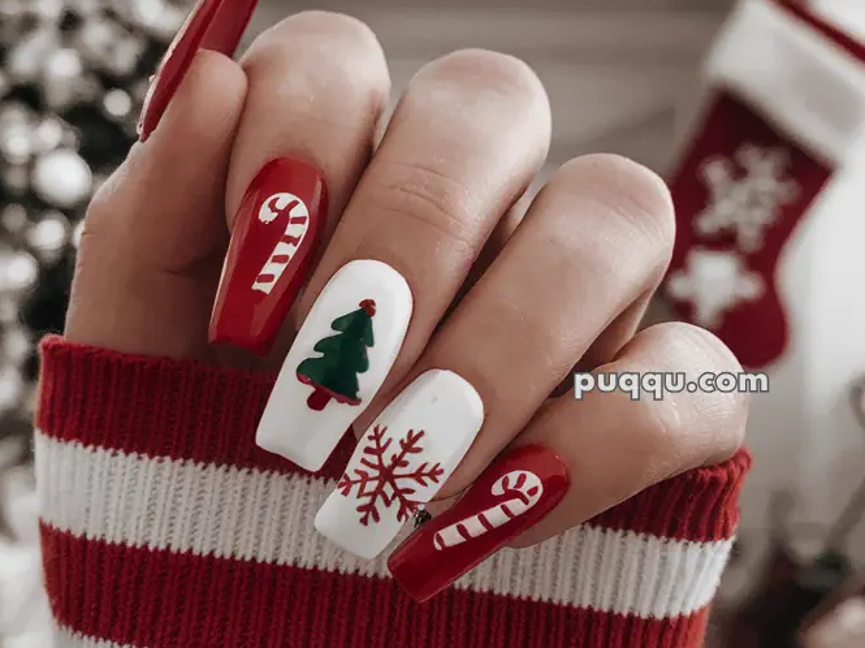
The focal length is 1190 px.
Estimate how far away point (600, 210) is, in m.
0.14
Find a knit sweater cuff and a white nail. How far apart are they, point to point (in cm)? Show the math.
Knit sweater cuff: at (236, 413), depth: about 15.5 cm
White nail: at (336, 362), depth: about 13.8 cm
Gap across the image: about 1.6 cm
Depth gap = 15.5 - 13.8 = 1.7 cm
Total distance = sqrt(gap across the image^2 + depth gap^2) = sqrt(1.6^2 + 1.7^2) = 2.3 cm
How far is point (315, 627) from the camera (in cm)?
15.7
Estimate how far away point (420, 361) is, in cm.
14.0
